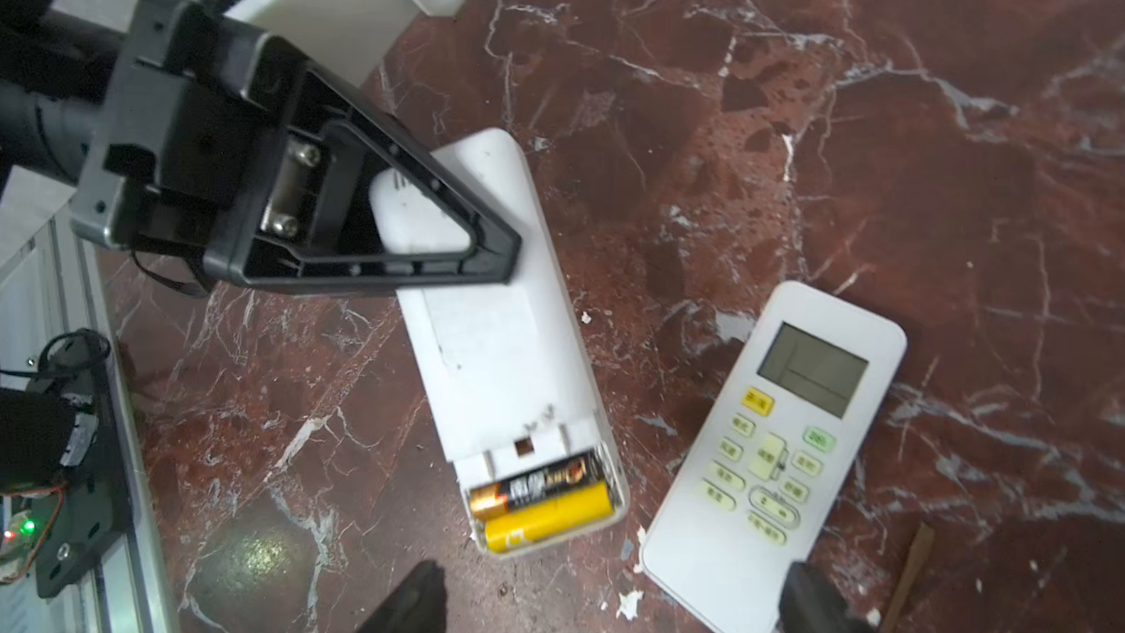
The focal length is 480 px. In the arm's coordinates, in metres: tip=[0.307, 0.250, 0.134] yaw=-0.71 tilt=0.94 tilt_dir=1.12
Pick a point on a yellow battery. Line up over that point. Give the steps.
Yellow battery: at (551, 520)
Where the gripper would land: (694, 563)
Gap right in the image ≈ -0.034 m
Gap up in the image ≈ 0.013 m
Image right, in the arm's axes = (cos(yaw), sin(yaw)) = (cos(-0.71), sin(-0.71)) = (0.758, -0.652)
Image up, in the arm's axes = (-sin(yaw), cos(yaw)) = (0.652, 0.758)
Move = gap right × image right + gap up × image up = -0.034 × (0.758, -0.652) + 0.013 × (0.652, 0.758) = (-0.017, 0.032) m
Target = tip + move = (0.307, 0.250) + (-0.017, 0.032) = (0.290, 0.282) m
Distance to move = √((-0.017)² + 0.032²) = 0.036 m
Lined up before the move (within 0.02 m)? 0.036 ≥ 0.02, so no
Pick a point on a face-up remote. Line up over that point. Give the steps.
Face-up remote: at (772, 463)
Where the gripper would land: (694, 563)
Gap right in the image ≈ 0.032 m
Gap up in the image ≈ 0.033 m
Image right, in the arm's axes = (cos(yaw), sin(yaw)) = (cos(-0.71), sin(-0.71)) = (0.758, -0.652)
Image up, in the arm's axes = (-sin(yaw), cos(yaw)) = (0.652, 0.758)
Move = gap right × image right + gap up × image up = 0.032 × (0.758, -0.652) + 0.033 × (0.652, 0.758) = (0.046, 0.004) m
Target = tip + move = (0.307, 0.250) + (0.046, 0.004) = (0.353, 0.254) m
Distance to move = √(0.046² + 0.004²) = 0.046 m
Lined up before the move (within 0.02 m)? 0.046 ≥ 0.02, so no
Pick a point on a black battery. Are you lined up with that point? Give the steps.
Black battery: at (541, 477)
Where the gripper would land: (694, 563)
Gap right in the image ≈ -0.036 m
Gap up in the image ≈ 0.025 m
Image right, in the arm's axes = (cos(yaw), sin(yaw)) = (cos(-0.71), sin(-0.71)) = (0.758, -0.652)
Image up, in the arm's axes = (-sin(yaw), cos(yaw)) = (0.652, 0.758)
Move = gap right × image right + gap up × image up = -0.036 × (0.758, -0.652) + 0.025 × (0.652, 0.758) = (-0.011, 0.042) m
Target = tip + move = (0.307, 0.250) + (-0.011, 0.042) = (0.296, 0.292) m
Distance to move = √((-0.011)² + 0.042²) = 0.043 m
Lined up (within 0.02 m)? 0.043 ≥ 0.02, so no
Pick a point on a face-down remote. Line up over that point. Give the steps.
Face-down remote: at (505, 353)
Where the gripper would land: (694, 563)
Gap right in the image ≈ -0.041 m
Gap up in the image ≈ 0.058 m
Image right, in the arm's axes = (cos(yaw), sin(yaw)) = (cos(-0.71), sin(-0.71)) = (0.758, -0.652)
Image up, in the arm's axes = (-sin(yaw), cos(yaw)) = (0.652, 0.758)
Move = gap right × image right + gap up × image up = -0.041 × (0.758, -0.652) + 0.058 × (0.652, 0.758) = (0.007, 0.071) m
Target = tip + move = (0.307, 0.250) + (0.007, 0.071) = (0.314, 0.321) m
Distance to move = √(0.007² + 0.071²) = 0.071 m
Lined up before the move (within 0.02 m)? 0.071 ≥ 0.02, so no
